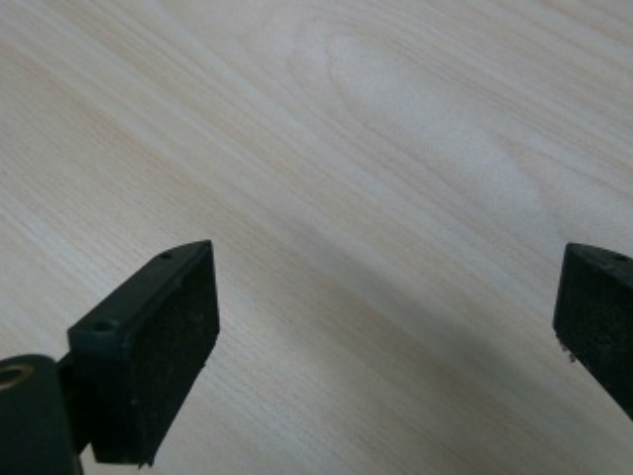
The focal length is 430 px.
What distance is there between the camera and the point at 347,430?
0.130 m

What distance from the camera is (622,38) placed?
5.25 inches

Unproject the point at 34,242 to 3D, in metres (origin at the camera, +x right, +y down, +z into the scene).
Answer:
(-0.101, 0.002, 0.162)

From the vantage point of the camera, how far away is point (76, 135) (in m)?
0.167

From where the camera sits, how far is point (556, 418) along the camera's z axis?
11.9cm

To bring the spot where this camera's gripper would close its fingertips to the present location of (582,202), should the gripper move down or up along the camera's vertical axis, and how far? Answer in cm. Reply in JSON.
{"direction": "up", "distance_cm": 1.9}

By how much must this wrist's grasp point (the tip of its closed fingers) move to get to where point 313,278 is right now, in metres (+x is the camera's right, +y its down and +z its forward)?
(-0.018, 0.005, 0.029)

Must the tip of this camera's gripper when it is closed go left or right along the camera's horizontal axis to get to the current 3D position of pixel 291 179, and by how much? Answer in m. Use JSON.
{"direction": "left", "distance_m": 0.026}

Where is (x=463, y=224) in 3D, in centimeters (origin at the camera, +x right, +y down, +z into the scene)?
(4.7, -0.4, 13.4)

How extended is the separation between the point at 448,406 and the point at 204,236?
0.314 feet

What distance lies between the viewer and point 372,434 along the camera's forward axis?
12.8cm

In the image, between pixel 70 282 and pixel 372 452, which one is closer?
pixel 372 452

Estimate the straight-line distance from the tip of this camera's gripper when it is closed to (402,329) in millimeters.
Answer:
30

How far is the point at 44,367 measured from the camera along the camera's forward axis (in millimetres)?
65

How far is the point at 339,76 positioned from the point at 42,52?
0.395 feet

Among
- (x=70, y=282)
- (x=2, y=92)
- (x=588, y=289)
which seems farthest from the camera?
(x=2, y=92)

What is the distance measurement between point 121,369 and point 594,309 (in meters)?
0.084

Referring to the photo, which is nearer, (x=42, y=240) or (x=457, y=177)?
(x=457, y=177)

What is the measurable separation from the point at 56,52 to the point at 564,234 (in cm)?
19.9

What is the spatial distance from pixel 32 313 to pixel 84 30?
11.0cm

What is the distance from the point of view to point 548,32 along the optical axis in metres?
0.139

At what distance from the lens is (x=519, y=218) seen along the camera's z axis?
13.0 centimetres

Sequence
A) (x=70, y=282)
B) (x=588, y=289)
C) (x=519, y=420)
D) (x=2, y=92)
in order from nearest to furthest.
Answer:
(x=588, y=289) < (x=519, y=420) < (x=70, y=282) < (x=2, y=92)

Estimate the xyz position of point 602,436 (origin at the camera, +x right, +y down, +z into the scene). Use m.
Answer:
(0.082, 0.057, 0.116)

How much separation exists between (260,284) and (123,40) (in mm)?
111

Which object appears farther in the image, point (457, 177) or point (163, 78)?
point (163, 78)

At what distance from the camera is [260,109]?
154mm
